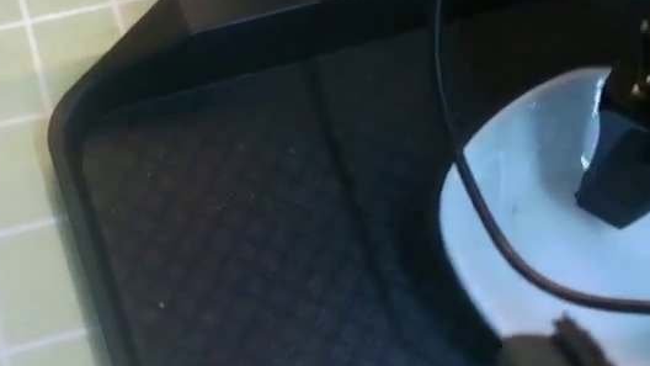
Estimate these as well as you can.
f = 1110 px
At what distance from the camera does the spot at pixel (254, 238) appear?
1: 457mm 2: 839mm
1: 457mm
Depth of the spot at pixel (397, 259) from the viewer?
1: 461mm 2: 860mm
1: 461mm
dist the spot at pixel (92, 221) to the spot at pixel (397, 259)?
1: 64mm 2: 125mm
2: 125mm
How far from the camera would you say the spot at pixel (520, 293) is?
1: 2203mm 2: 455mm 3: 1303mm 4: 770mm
2: 455mm
